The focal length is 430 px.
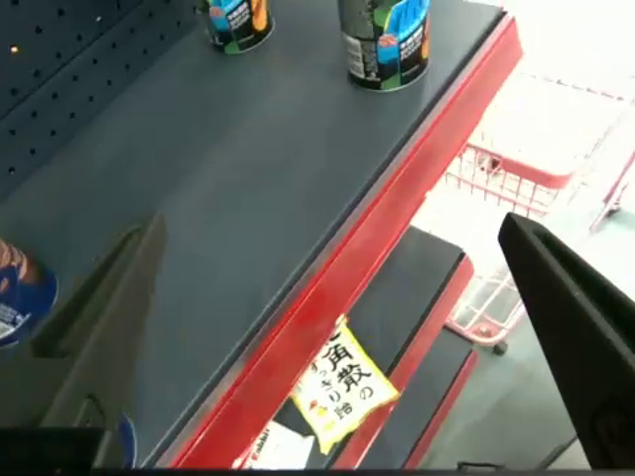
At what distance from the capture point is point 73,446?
6.0cm

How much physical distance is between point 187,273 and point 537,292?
0.230 meters

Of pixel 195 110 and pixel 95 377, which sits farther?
pixel 195 110

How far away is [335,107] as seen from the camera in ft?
1.132

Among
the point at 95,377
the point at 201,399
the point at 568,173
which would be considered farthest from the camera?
the point at 568,173

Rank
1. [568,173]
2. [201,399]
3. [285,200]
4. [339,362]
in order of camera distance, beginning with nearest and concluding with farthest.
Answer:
[201,399] < [285,200] < [568,173] < [339,362]

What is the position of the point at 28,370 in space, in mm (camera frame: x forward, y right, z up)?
(70, -49, -22)

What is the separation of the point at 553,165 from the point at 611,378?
1.656 feet

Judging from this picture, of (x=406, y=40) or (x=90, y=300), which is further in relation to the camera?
(x=406, y=40)

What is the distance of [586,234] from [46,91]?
1.348 m

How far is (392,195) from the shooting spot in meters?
0.302

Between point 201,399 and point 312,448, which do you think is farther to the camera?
point 312,448

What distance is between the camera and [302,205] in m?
0.295

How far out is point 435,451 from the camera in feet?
3.347

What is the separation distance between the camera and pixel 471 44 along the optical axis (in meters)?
0.348

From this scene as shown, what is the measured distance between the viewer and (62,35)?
0.382m

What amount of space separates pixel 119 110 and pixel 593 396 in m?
0.454

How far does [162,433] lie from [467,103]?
31.5 cm

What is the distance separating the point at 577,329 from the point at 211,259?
235 millimetres

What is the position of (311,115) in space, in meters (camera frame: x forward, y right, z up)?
(0.347, -0.005, 0.098)

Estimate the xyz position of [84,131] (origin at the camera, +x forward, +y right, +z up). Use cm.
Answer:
(42.3, -23.3, 10.6)

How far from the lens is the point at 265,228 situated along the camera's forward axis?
0.293 m

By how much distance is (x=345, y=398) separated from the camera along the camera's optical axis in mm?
604
